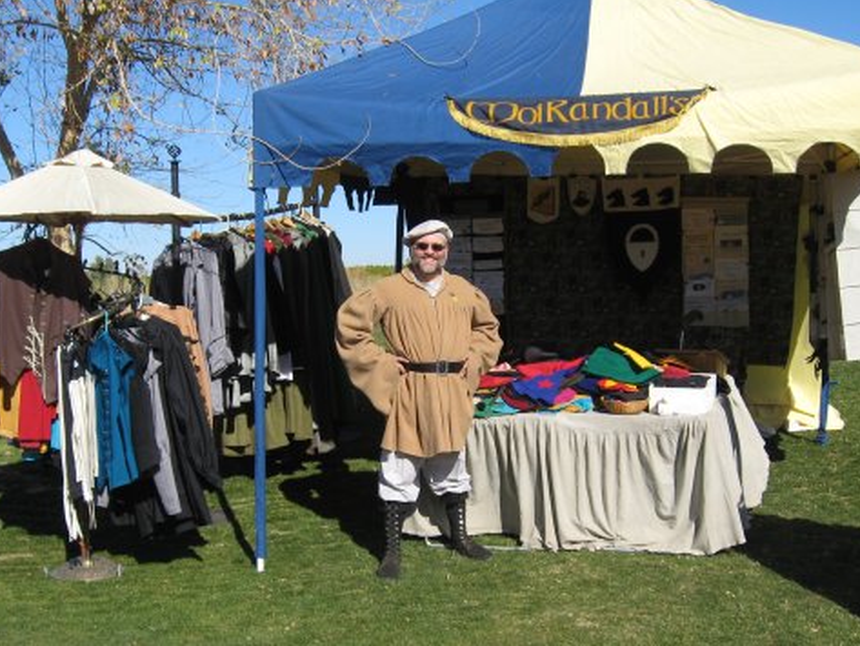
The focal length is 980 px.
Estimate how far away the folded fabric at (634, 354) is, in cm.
563.7
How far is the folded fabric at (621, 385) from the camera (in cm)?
539.8
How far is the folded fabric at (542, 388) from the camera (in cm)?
547.7
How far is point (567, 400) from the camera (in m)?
5.320
